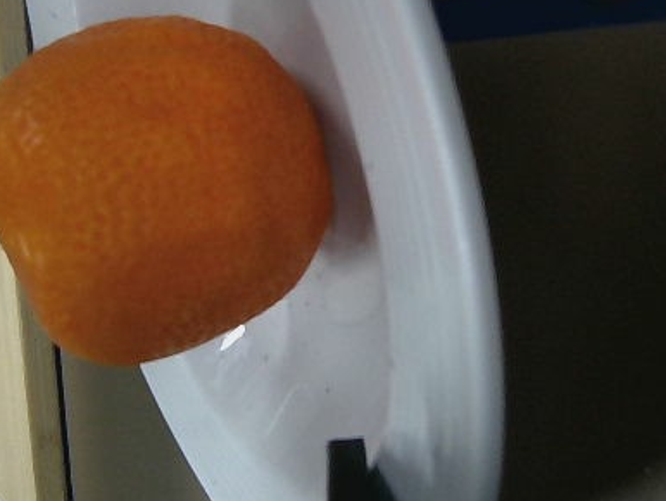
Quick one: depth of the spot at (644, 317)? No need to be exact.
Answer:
15 centimetres.
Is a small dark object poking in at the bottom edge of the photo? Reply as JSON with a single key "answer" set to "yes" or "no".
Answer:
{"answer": "yes"}
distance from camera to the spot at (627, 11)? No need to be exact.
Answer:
14 centimetres.
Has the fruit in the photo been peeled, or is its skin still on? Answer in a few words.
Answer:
Skin still on
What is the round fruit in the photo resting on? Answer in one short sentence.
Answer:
It is resting on a smooth white dish with a curved rim.
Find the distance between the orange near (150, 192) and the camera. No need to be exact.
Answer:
15 centimetres.
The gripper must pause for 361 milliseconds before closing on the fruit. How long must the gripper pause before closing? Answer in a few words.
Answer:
361 milliseconds
